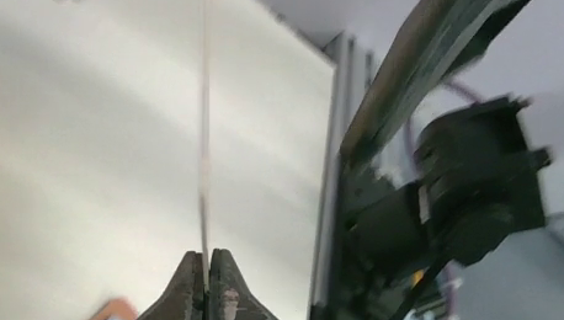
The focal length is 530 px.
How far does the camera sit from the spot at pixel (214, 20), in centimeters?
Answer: 48 cm.
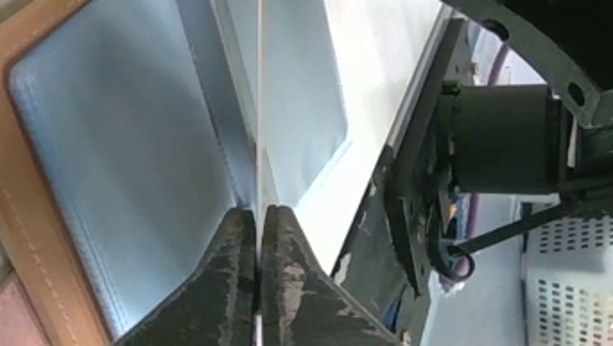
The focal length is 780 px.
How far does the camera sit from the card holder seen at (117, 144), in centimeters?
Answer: 17 cm.
